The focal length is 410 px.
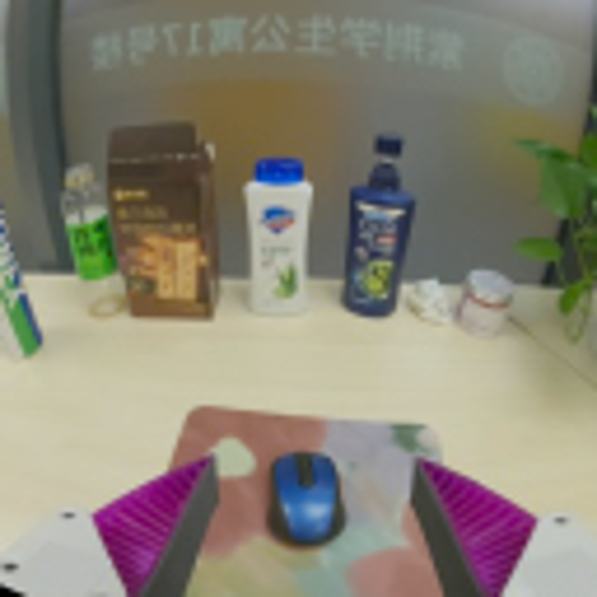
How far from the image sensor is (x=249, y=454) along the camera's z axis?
0.362 m

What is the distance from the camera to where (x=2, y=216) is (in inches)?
14.98

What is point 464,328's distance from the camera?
1.737 ft

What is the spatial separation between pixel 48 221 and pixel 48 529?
0.672m

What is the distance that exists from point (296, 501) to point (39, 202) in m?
0.626

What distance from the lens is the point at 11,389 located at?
1.341 ft

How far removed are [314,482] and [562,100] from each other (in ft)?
2.298

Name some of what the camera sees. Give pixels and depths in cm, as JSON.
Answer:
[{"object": "white bottle", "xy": [277, 235], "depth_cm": 48.2}, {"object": "mottled mouse mat", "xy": [258, 576], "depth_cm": 26.2}, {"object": "blue mouse", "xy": [305, 496], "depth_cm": 29.2}, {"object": "brown box", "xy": [165, 221], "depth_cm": 45.9}, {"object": "green bottle", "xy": [86, 244], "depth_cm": 47.5}, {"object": "dark bottle", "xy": [380, 226], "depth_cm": 47.4}]

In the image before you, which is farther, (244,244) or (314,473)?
(244,244)

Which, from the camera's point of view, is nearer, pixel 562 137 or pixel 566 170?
pixel 566 170

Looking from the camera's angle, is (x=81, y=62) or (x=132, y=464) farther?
(x=81, y=62)

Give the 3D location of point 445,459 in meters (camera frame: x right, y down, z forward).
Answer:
(0.143, 0.157, 0.360)

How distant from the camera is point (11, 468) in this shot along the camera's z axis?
1.038 ft

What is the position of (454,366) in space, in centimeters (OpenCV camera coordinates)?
(19.1, 8.2, 47.1)

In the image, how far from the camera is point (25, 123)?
1.666 feet

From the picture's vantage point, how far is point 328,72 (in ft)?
1.807

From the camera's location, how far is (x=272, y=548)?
28.3 cm

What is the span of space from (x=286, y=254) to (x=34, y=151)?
46.7 centimetres
